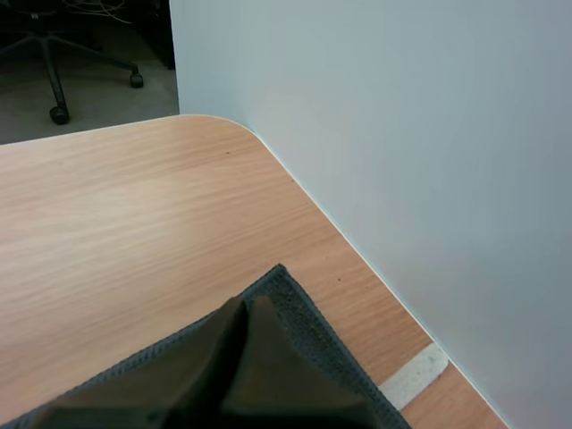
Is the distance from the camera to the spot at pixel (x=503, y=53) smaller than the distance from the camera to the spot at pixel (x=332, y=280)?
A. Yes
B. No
A.
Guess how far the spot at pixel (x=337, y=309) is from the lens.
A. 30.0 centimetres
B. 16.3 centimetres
B.
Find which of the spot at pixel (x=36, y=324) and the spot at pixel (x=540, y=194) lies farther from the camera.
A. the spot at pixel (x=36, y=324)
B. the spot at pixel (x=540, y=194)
A.
